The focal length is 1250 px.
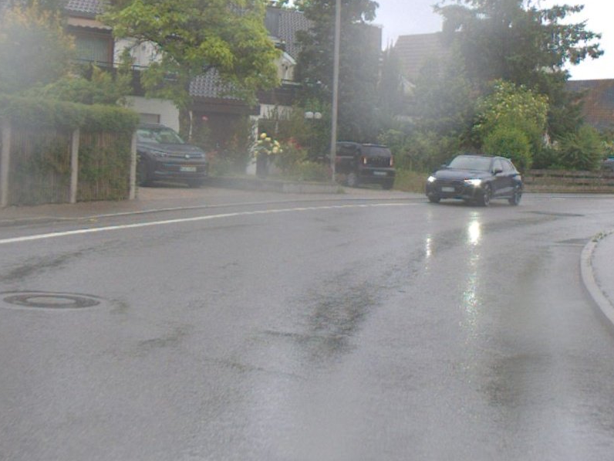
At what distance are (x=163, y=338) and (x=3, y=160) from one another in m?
14.4

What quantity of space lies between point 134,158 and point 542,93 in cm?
3230

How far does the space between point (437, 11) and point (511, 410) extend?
169 feet

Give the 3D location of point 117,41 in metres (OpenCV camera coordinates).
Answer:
(-6.95, -6.59, 45.32)

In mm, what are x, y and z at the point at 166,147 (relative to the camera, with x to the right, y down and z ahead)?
(-3767, -2130, 33416)

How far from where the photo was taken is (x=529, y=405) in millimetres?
7420

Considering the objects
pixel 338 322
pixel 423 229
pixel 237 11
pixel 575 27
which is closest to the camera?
pixel 338 322

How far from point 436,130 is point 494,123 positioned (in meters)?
3.10

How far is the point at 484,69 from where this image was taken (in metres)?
61.4

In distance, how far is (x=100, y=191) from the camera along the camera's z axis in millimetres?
26165

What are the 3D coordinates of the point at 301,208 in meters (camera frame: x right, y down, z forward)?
(-0.12, -0.46, 27.52)

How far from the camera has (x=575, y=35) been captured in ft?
190

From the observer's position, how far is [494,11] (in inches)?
2312

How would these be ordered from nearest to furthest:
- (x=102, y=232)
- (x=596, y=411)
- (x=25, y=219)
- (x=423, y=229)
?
1. (x=596, y=411)
2. (x=102, y=232)
3. (x=25, y=219)
4. (x=423, y=229)

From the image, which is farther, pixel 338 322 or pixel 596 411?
pixel 338 322

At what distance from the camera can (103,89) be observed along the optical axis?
27.7m

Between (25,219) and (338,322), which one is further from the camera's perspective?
(25,219)

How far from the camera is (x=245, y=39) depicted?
1487 inches

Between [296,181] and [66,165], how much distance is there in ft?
34.7

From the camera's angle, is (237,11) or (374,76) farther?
(374,76)

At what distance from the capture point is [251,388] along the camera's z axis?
7.64 metres

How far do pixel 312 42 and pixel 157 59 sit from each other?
7466mm

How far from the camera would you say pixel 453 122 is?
5341 centimetres
